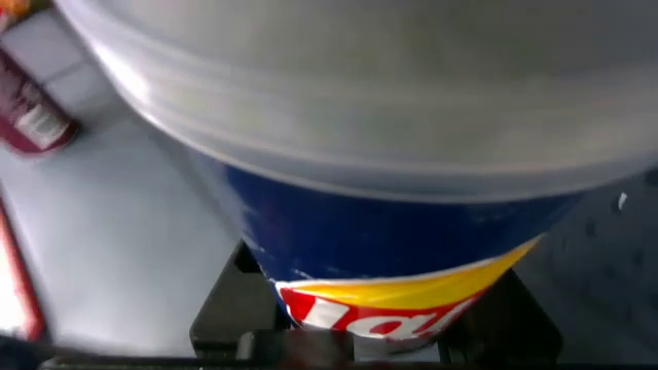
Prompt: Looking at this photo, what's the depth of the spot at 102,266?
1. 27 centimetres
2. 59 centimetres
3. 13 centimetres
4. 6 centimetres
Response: 1

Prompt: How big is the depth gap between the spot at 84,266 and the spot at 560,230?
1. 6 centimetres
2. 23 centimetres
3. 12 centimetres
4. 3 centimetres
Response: 1

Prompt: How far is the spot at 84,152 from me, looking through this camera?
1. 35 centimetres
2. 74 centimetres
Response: 1

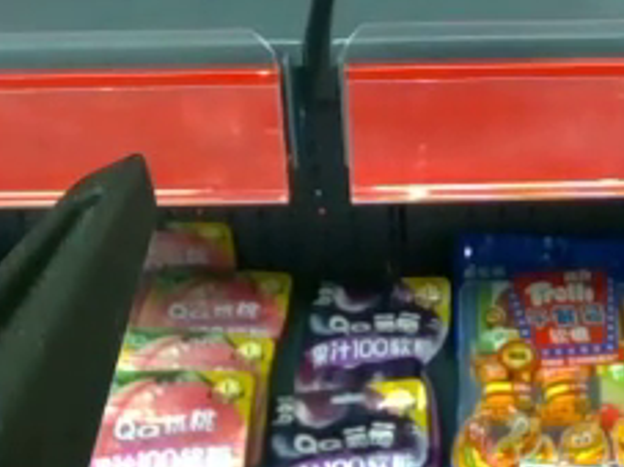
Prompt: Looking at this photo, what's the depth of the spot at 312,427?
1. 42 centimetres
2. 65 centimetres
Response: 2

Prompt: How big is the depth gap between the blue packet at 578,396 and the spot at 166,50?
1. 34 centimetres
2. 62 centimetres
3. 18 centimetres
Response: 1

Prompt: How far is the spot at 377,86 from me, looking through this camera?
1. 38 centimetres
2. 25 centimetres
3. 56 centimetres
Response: 2

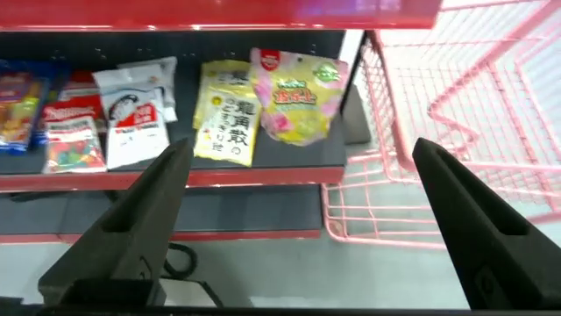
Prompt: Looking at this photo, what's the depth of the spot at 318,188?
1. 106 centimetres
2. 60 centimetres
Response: 1

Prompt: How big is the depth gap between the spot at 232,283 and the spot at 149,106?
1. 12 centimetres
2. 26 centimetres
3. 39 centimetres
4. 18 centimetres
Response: 3

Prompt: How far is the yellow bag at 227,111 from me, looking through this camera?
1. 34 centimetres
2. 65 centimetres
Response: 2

